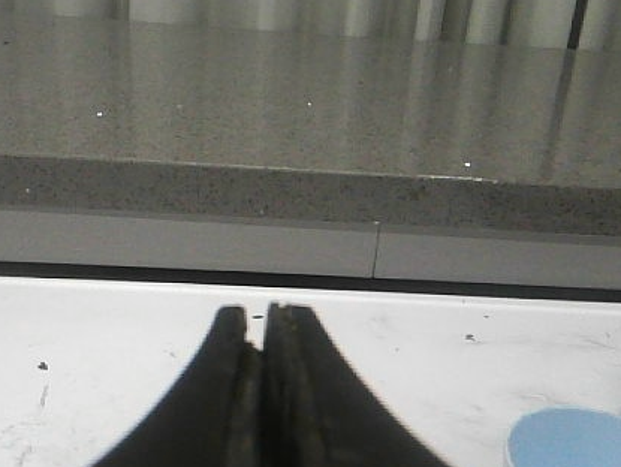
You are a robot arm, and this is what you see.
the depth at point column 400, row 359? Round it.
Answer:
0.48 m, roughly.
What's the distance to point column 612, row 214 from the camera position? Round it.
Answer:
Roughly 0.55 m from the viewpoint.
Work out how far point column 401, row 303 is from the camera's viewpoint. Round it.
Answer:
Looks like 0.55 m.
